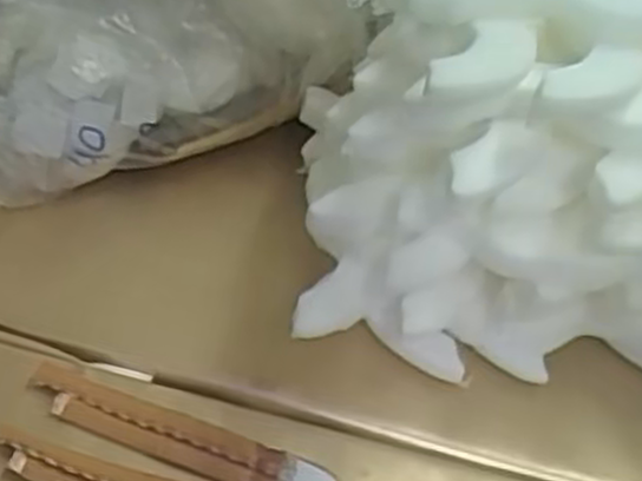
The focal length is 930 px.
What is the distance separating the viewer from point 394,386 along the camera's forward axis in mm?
492

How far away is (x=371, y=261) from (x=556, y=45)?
0.448 feet

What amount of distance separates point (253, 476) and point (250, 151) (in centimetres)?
23.4

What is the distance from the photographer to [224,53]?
21.41 inches

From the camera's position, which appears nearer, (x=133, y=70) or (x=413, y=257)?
(x=413, y=257)

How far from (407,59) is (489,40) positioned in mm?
50

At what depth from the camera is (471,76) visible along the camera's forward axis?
393 mm

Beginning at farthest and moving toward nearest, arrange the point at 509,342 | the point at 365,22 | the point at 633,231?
the point at 365,22
the point at 509,342
the point at 633,231

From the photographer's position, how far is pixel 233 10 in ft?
1.758

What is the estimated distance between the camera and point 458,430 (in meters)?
0.476

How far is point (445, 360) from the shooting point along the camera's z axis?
48.4 cm

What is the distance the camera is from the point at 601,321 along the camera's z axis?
50.2 cm

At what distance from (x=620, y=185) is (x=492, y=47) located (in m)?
0.082

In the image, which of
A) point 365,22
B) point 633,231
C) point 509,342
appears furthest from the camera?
point 365,22

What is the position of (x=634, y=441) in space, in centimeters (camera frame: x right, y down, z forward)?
(15.2, 9.8, 48.6)

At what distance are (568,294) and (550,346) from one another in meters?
0.056

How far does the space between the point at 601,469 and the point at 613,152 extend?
0.156 m

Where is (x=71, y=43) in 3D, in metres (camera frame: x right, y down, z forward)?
(-0.142, -0.113, 0.511)

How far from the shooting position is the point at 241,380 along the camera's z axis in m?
0.480

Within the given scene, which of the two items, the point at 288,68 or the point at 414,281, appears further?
the point at 288,68

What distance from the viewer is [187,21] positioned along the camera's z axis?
1.739 feet

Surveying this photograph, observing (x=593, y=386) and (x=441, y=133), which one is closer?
(x=441, y=133)

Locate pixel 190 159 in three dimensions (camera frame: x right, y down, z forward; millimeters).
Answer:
(-84, -52, 586)
